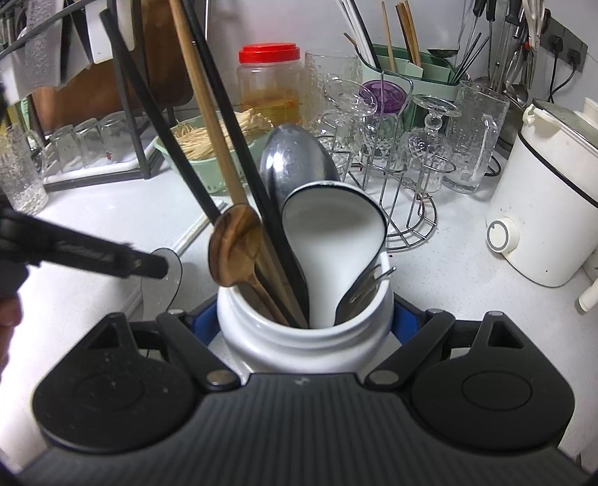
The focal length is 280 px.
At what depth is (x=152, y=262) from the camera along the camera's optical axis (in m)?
0.165

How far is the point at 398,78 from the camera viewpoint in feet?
1.063

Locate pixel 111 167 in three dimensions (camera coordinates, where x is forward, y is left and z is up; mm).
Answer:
(354, 304, 101)

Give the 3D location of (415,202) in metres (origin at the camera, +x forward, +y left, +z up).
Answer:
(0.337, -0.146, 0.037)

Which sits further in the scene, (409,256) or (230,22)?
(230,22)

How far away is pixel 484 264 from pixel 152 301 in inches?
13.86

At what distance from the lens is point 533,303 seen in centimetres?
22.7

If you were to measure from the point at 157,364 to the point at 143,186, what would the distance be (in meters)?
0.376

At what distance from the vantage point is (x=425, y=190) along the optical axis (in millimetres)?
303

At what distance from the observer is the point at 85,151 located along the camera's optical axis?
364 millimetres

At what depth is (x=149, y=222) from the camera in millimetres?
303

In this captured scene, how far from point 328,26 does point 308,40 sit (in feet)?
0.140

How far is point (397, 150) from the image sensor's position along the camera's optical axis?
305mm

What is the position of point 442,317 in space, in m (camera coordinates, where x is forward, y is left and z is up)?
(0.083, -0.048, -0.030)

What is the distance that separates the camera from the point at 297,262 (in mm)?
101

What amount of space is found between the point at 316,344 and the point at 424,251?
0.237 metres

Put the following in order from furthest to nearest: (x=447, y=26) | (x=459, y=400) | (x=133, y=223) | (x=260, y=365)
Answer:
1. (x=447, y=26)
2. (x=133, y=223)
3. (x=260, y=365)
4. (x=459, y=400)

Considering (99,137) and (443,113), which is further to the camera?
(99,137)

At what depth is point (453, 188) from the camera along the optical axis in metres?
0.369

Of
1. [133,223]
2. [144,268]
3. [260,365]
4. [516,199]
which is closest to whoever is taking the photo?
[260,365]

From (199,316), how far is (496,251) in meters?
0.310

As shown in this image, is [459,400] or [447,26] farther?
[447,26]

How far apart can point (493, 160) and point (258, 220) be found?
0.561 metres
